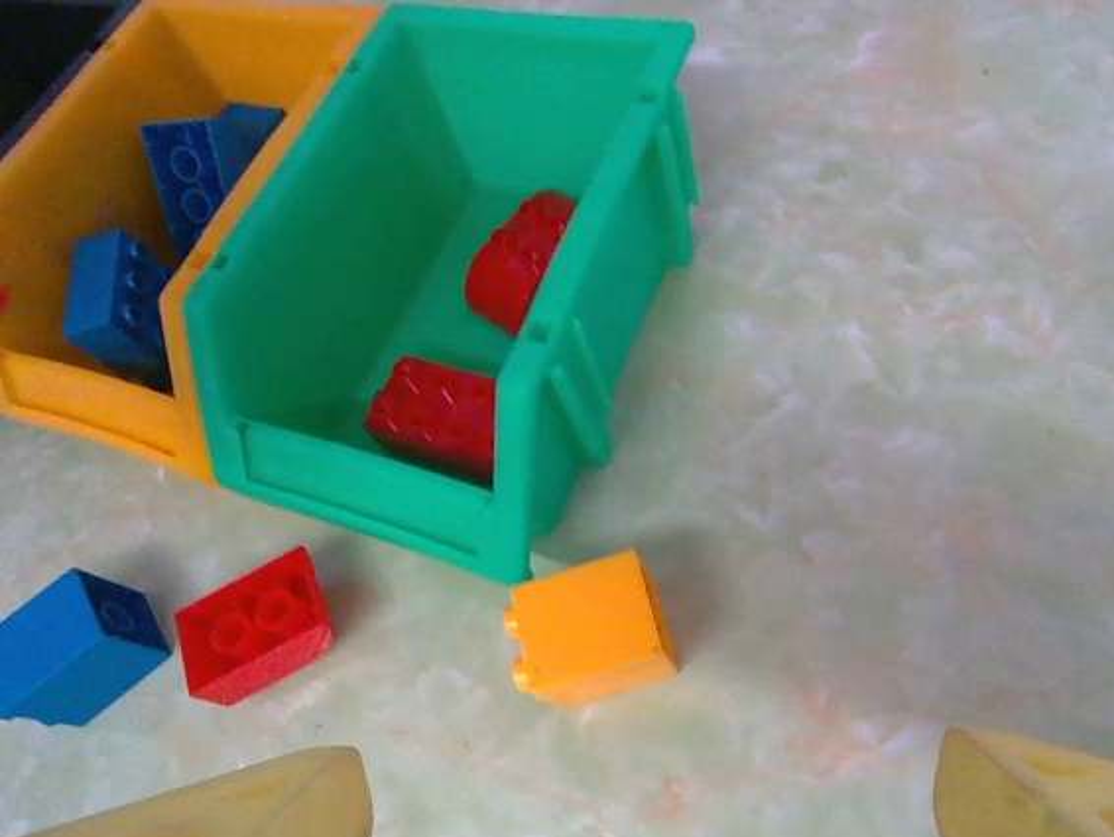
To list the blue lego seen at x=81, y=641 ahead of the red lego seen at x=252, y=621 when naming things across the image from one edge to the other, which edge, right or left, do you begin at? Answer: left
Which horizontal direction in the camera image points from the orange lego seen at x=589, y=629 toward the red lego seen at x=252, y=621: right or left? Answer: left
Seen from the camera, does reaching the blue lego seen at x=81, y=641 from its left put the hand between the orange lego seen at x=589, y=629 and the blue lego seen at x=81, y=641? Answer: no
